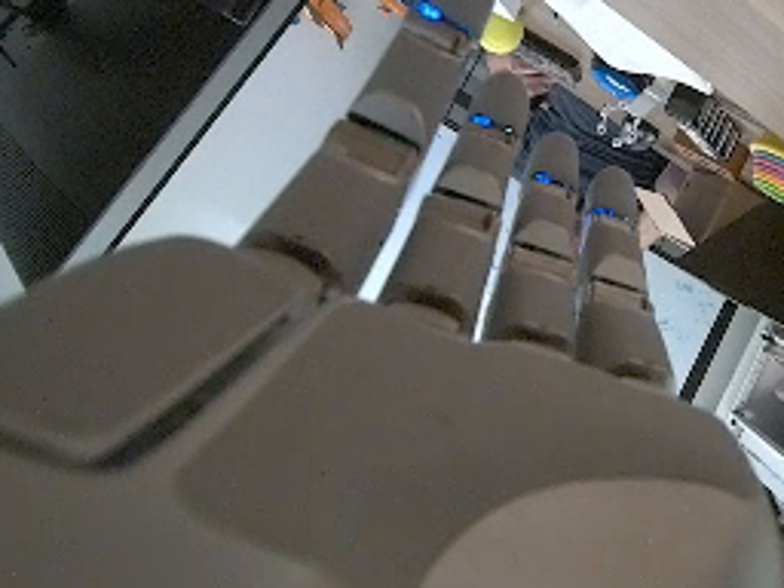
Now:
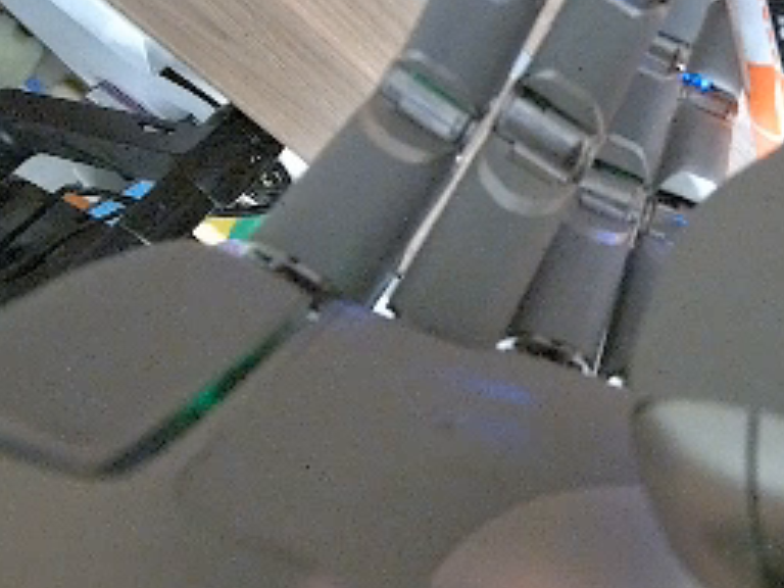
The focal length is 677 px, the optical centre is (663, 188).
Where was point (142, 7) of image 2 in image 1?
out of view
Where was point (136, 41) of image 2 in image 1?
out of view
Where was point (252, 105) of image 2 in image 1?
out of view
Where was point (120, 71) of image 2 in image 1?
out of view
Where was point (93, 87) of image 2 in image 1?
out of view
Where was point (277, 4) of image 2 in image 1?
out of view
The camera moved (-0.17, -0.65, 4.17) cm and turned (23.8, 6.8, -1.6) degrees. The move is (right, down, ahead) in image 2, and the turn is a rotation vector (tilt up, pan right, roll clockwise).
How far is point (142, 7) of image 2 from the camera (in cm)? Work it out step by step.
Match in image 1: out of view, so can't triangulate
Depth ≈ 37.3 cm
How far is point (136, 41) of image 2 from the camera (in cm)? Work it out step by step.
Match in image 1: out of view, so can't triangulate
Depth ≈ 44.5 cm
